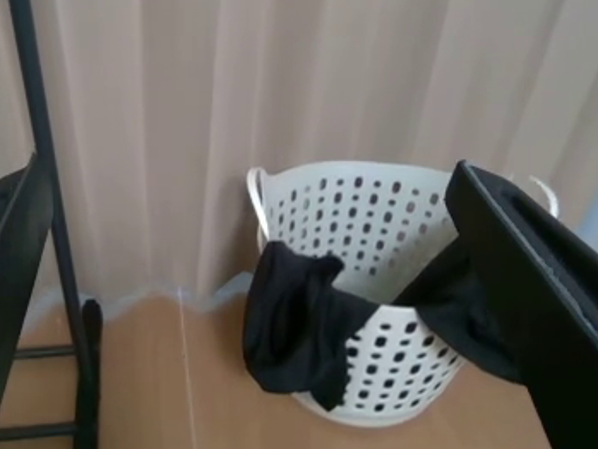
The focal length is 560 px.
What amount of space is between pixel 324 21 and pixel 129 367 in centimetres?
69.9

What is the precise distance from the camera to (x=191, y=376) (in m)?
1.034

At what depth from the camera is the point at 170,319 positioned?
1134 mm

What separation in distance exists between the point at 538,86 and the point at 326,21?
0.403 meters

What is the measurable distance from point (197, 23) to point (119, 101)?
0.624 feet

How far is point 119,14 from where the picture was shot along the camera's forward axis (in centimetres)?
80.6

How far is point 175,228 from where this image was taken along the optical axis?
1080 millimetres

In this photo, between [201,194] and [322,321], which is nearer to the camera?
[322,321]

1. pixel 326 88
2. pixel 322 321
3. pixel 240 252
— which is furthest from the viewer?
pixel 240 252

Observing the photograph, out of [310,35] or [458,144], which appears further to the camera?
[458,144]

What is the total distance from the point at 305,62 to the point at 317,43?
3.7 cm

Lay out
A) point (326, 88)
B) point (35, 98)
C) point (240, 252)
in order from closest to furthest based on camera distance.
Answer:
point (35, 98) < point (326, 88) < point (240, 252)

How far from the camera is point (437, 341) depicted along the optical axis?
0.845 metres

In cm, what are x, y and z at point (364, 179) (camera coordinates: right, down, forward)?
(11.9, -8.6, 109.3)

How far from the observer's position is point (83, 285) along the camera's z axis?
1.092 meters

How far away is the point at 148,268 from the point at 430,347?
0.599 m

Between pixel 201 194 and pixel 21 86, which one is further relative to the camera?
pixel 201 194

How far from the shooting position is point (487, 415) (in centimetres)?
107.0

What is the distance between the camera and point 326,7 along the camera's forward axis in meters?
0.842

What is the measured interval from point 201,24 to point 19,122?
1.158 feet

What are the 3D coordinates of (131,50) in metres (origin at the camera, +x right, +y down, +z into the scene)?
(-0.267, -0.278, 0.858)

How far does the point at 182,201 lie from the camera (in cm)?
103.1

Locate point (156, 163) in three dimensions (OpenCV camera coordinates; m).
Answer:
(-0.261, -0.111, 1.002)
